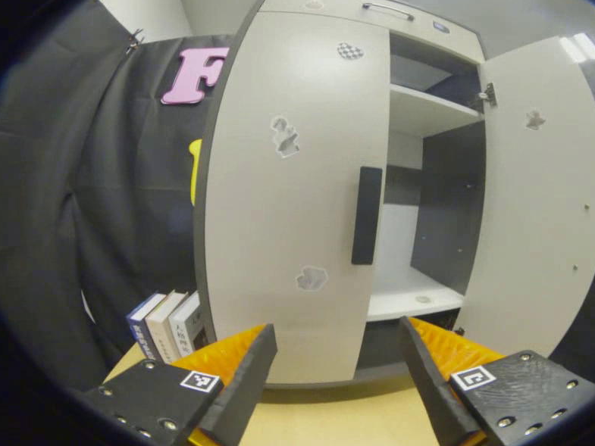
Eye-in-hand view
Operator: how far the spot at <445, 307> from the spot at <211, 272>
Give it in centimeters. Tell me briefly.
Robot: The distance from the spot at <445, 307> to the spot at <211, 272> is 45.6 cm.
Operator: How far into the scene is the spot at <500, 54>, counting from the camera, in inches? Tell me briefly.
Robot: From the lens, the spot at <500, 54> is about 9.9 in away.
